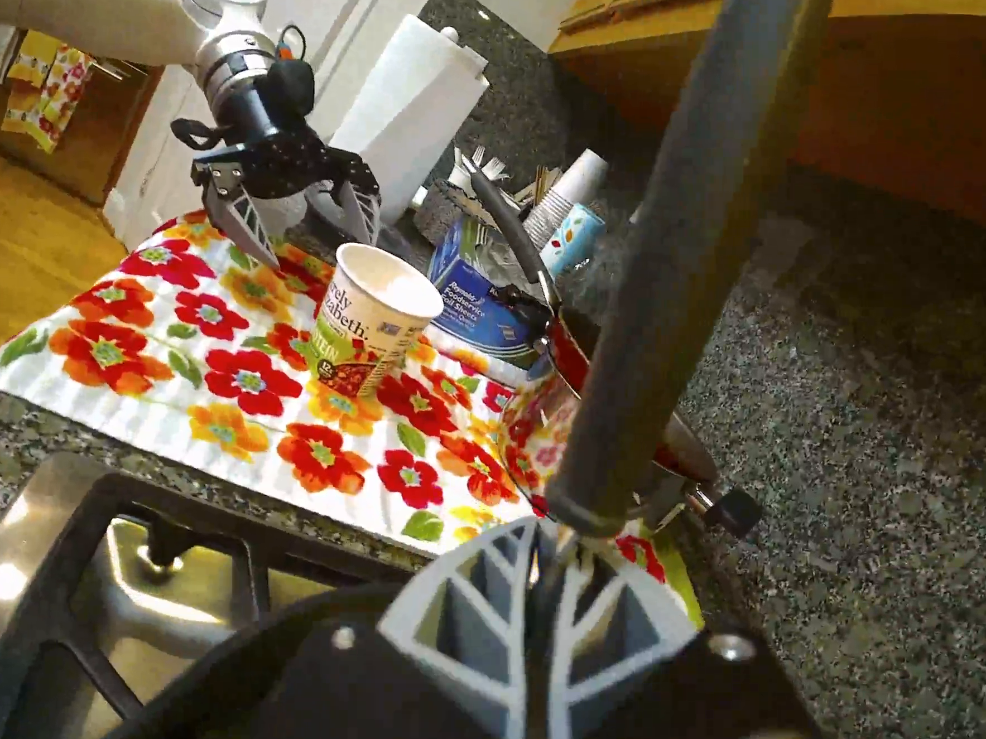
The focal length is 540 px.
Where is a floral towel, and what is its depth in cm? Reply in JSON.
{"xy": [179, 356], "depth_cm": 33.3}
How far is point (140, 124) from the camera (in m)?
1.807
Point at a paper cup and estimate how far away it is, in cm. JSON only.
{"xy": [378, 302], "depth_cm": 37.8}
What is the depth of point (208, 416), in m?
0.309
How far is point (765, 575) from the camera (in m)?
0.531
